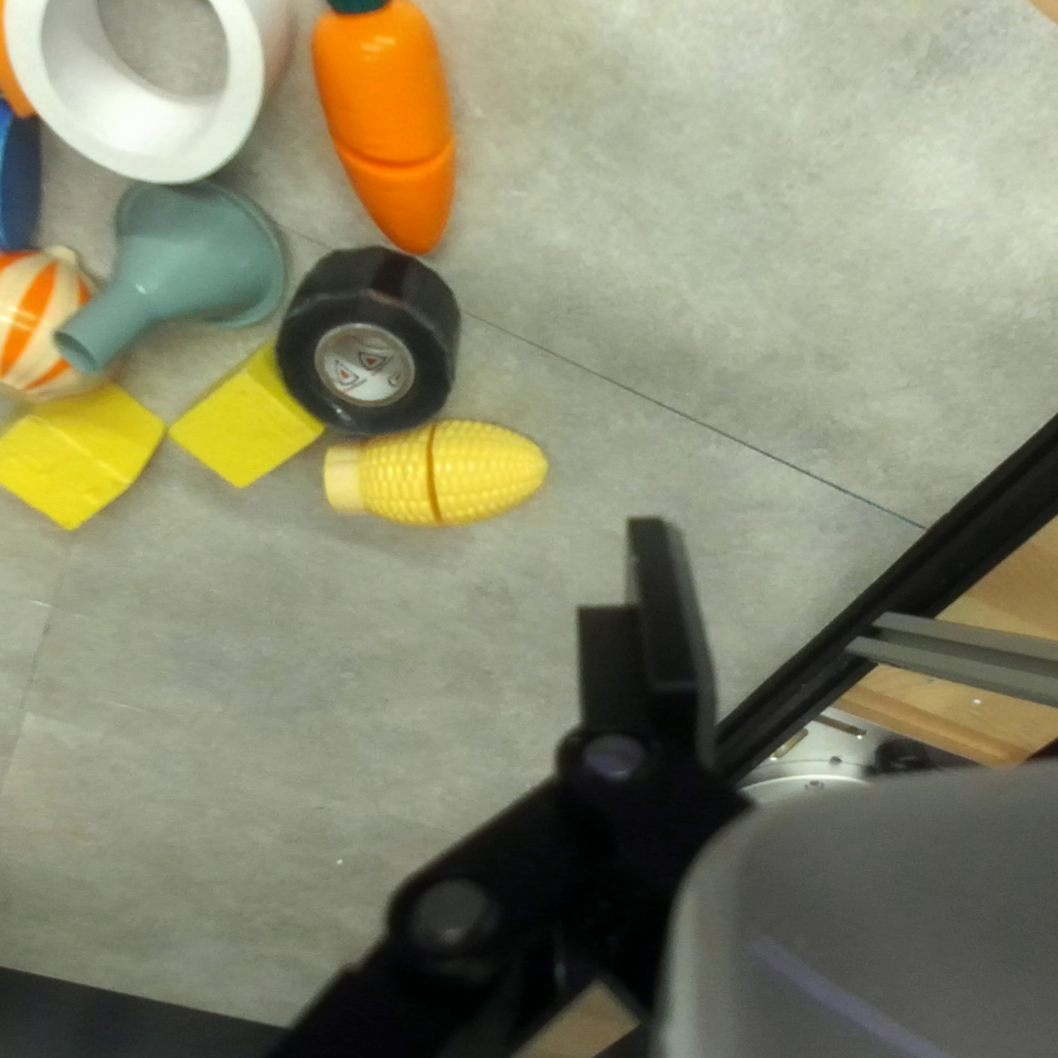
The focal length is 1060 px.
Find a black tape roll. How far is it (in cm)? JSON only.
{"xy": [372, 317], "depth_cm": 32.1}
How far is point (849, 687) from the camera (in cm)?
46.1
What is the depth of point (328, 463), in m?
0.373
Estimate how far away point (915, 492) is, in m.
0.404
